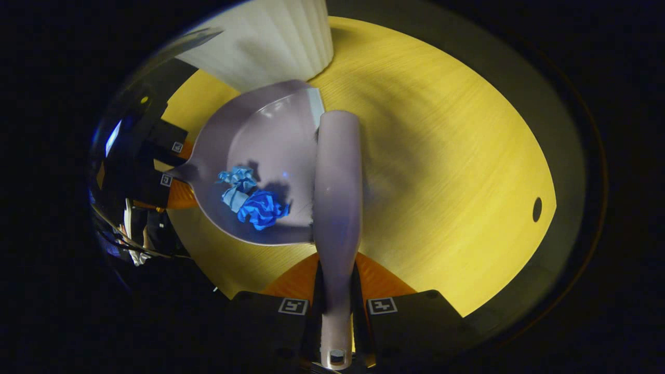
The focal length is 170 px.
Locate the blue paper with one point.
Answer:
[252,200]

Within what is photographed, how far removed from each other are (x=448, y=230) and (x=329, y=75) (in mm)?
275

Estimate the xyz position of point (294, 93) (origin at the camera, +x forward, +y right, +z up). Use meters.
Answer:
(0.177, -0.051, 0.145)

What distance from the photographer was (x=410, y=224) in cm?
16.9

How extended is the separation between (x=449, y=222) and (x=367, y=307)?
162 mm

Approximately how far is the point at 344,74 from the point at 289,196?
19.5 cm

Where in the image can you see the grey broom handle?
(337, 208)

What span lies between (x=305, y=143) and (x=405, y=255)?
19.2 cm

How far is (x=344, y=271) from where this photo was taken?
104 millimetres

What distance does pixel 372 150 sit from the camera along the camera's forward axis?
171 millimetres

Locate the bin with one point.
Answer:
(270, 41)

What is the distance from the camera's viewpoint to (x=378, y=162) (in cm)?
17.1

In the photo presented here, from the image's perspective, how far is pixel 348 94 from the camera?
0.555 feet

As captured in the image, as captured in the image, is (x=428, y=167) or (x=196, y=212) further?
(x=196, y=212)

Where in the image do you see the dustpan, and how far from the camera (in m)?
(270, 140), 0.187 m

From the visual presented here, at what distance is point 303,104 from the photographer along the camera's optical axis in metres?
0.18

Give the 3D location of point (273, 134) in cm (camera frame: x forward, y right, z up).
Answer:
(18.6, -7.5, 8.0)

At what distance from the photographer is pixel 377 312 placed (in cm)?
5.7

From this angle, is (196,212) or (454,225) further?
(196,212)

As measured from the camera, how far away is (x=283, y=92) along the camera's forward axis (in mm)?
175
